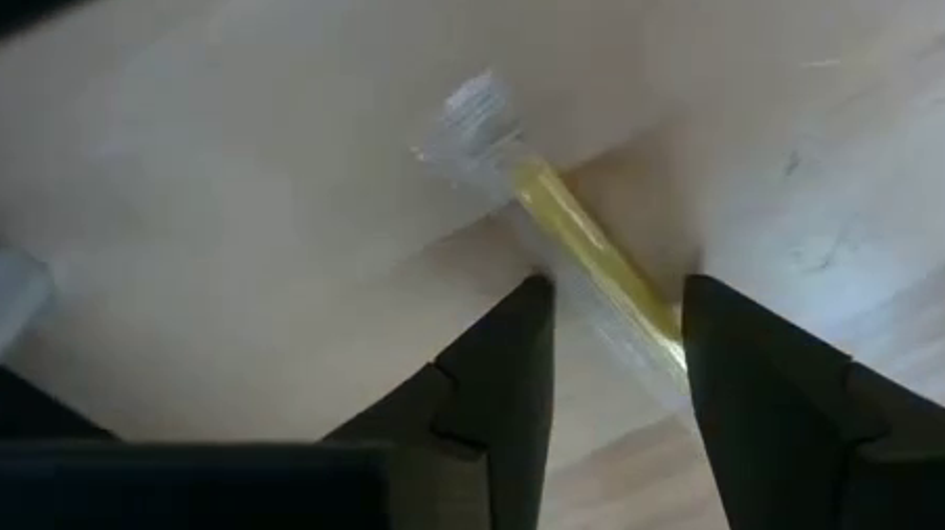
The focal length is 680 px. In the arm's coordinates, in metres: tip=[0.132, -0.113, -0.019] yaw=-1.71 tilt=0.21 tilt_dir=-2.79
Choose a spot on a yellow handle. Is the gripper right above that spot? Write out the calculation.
Yellow handle: pixel (577, 239)
Spot straight below the gripper: (622, 302)
Offset right in the picture: about -0.008 m
Offset up in the picture: about 0.012 m
Picture right, in the arm's axes = (cos(yaw), sin(yaw)) = (cos(-1.71), sin(-1.71)) = (-0.139, -0.990)
Picture up, in the arm's axes = (-sin(yaw), cos(yaw)) = (0.990, -0.139)
Move = offset right * picture right + offset up * picture up = -0.008 * (-0.139, -0.990) + 0.012 * (0.990, -0.139) = (0.013, 0.006) m
Goal = tip + move = (0.132, -0.113) + (0.013, 0.006) = (0.145, -0.107) m
Distance to move = sqrt(0.013^2 + 0.006^2) = 0.014 m
Lined up (within 0.02 m)? 0.014 < 0.02, so yes
